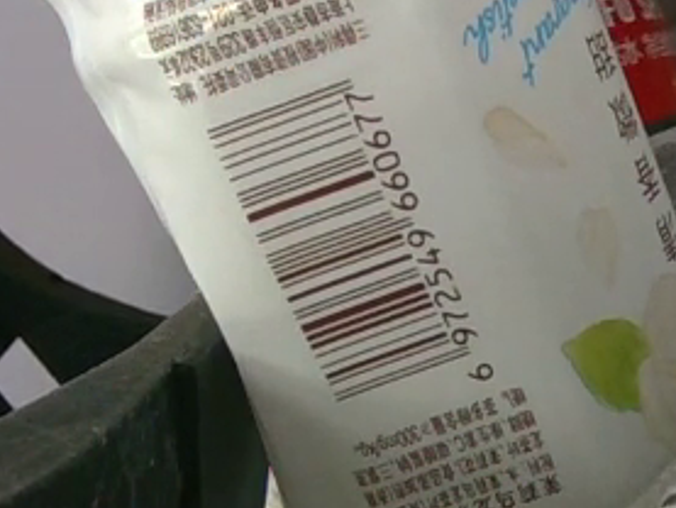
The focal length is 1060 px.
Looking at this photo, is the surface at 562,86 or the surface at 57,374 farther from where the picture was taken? surface at 57,374
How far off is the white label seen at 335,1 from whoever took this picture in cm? 10.2
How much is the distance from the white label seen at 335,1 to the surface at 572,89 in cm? 2.7
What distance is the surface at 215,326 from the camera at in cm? 12.1
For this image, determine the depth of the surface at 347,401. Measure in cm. 11.4
